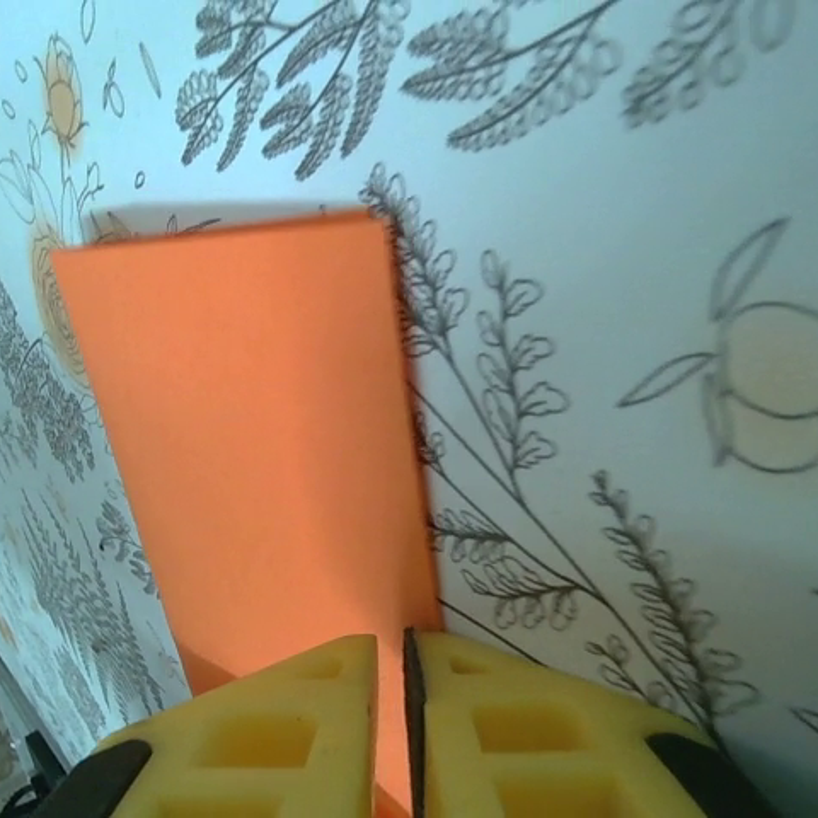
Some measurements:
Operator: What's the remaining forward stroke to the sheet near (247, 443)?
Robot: ~0.020 meters
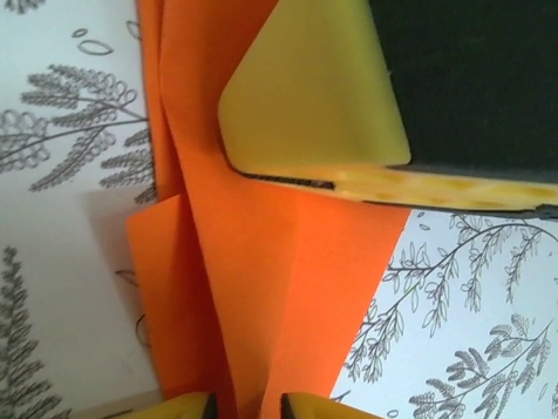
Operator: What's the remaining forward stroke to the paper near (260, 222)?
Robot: ~0.025 meters
